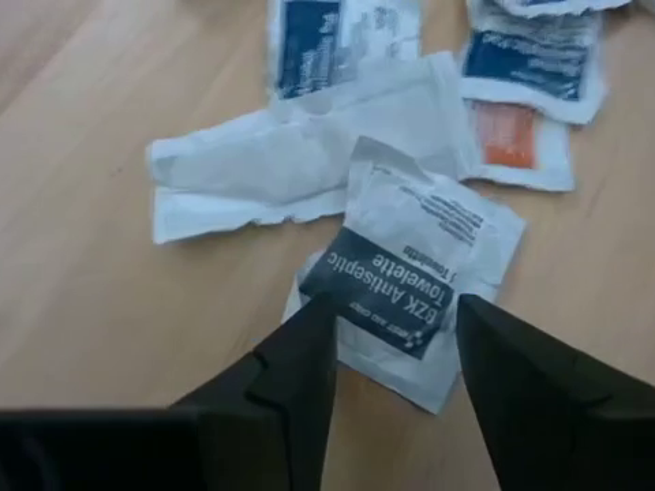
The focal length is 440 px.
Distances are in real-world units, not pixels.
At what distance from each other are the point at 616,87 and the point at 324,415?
124 millimetres

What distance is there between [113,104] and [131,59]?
0.016 m

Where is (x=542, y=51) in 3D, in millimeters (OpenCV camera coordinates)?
(64, -58, 127)

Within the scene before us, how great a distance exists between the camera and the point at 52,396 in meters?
0.109

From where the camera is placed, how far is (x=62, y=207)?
0.398ft

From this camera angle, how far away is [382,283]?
0.111 metres

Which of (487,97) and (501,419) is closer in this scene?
(501,419)

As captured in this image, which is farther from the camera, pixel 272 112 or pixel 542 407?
pixel 272 112

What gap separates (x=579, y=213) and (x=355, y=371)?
75mm

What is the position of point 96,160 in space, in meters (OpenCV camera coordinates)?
(-0.064, -0.024, 0.125)

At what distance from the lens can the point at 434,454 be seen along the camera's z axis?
10.3 centimetres

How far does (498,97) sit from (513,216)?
3.6 cm

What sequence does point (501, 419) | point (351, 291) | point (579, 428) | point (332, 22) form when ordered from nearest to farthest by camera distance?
1. point (579, 428)
2. point (501, 419)
3. point (351, 291)
4. point (332, 22)

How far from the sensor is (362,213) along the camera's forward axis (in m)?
0.113

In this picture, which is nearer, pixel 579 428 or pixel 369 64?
pixel 579 428

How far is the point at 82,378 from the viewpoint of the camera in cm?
11.0

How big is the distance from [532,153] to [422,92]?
36mm

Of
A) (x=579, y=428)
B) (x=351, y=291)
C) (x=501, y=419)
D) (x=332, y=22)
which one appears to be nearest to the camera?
(x=579, y=428)

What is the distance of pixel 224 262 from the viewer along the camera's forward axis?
0.117m

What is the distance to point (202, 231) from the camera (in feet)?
0.385

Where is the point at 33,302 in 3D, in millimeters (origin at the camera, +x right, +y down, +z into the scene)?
(-75, 14, 115)

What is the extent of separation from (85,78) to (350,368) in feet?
0.368

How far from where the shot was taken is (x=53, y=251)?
11.8 centimetres
